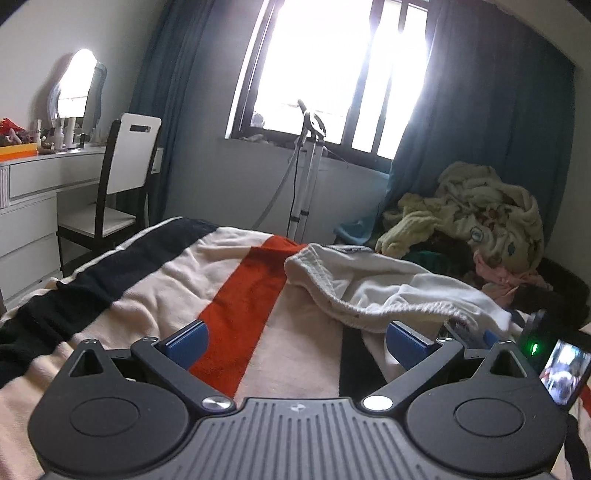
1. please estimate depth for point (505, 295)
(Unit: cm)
~105 cm
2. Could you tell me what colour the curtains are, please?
The curtains are dark blue.
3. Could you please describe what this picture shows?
A black gripper is held over a bed in a bedroom, with a white piece of fabric lying on the covers, a heap of cloth nearby, and a desk, chair and window behind.
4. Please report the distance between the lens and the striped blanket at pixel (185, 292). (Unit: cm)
~42 cm
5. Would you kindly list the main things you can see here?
Gripper, bed, fabric, clothes pile, desk, chair, mirror, window, curtains, stand, phone
